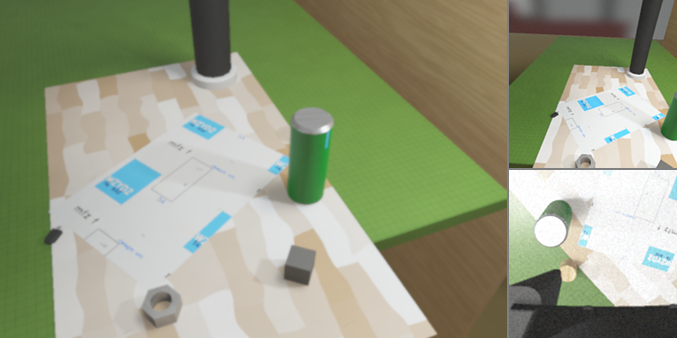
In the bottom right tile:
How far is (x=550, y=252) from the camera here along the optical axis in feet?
1.89

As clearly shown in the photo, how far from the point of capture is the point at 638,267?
0.59 meters

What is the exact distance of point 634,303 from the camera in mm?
621

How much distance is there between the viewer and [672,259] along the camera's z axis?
1.923ft

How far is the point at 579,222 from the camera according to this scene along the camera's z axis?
554 mm

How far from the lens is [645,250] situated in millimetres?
578

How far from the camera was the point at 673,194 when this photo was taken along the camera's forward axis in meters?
0.54
